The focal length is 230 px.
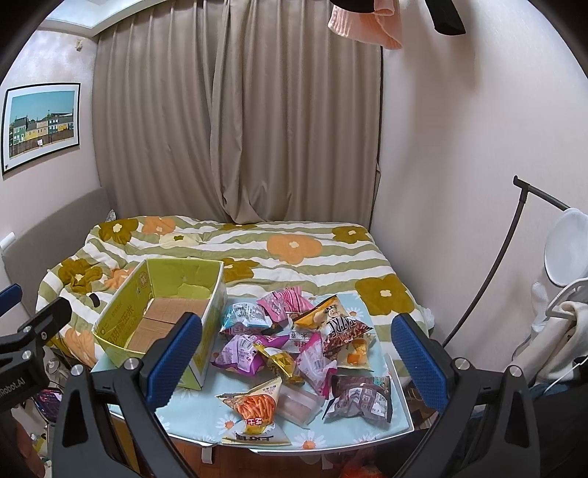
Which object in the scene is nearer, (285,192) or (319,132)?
(319,132)

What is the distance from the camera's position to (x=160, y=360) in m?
0.072

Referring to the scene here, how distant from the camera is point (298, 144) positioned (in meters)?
1.383

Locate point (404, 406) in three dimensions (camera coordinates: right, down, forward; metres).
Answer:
(0.208, 0.292, 0.310)

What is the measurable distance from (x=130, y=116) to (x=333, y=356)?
71.47 inches

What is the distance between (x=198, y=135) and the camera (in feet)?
4.183

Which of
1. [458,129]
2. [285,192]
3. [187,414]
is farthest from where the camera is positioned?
[285,192]

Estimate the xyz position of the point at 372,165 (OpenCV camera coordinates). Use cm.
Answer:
(55.1, -59.3, 143.9)

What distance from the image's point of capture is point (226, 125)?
1.201 metres

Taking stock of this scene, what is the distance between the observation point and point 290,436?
11.12 inches

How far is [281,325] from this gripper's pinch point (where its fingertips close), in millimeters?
429

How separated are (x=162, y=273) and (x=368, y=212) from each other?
1433 millimetres

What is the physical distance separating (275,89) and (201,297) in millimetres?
1293

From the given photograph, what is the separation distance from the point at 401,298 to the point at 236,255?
2.692 feet

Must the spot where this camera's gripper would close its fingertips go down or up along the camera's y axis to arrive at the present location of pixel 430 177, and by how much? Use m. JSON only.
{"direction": "up", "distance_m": 0.381}

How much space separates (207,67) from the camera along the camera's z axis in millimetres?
1008

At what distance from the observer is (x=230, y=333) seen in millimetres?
457

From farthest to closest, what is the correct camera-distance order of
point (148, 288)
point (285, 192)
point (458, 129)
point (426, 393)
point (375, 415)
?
point (285, 192) → point (458, 129) → point (148, 288) → point (375, 415) → point (426, 393)

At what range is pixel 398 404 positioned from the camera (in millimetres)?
319

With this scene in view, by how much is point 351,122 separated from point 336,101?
0.616ft

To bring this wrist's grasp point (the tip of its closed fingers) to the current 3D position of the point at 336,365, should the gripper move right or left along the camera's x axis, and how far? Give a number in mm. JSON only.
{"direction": "right", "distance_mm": 75}

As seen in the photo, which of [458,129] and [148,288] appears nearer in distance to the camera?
[148,288]

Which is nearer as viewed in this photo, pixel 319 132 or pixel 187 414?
pixel 187 414

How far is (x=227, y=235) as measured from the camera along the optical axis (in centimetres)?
130.7

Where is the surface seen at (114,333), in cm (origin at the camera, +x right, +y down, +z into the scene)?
(-41.9, 19.4, 37.5)

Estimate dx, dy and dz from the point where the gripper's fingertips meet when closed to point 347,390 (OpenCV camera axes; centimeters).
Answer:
(9.0, 19.9, 19.0)

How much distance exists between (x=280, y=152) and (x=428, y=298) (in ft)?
4.027
